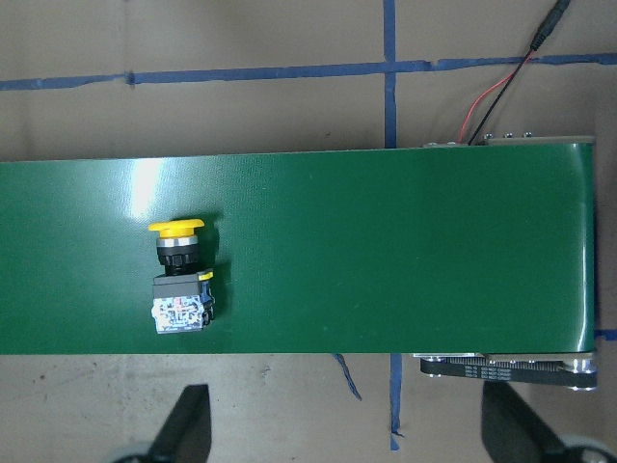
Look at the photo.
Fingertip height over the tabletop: 245 mm
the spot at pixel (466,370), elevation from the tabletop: 55 mm
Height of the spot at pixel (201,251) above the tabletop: 70 mm
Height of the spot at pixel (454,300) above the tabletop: 71 mm
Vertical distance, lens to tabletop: 404 mm
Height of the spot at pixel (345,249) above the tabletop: 70 mm
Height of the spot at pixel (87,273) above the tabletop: 72 mm
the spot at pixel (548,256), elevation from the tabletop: 69 mm
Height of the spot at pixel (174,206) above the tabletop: 70 mm
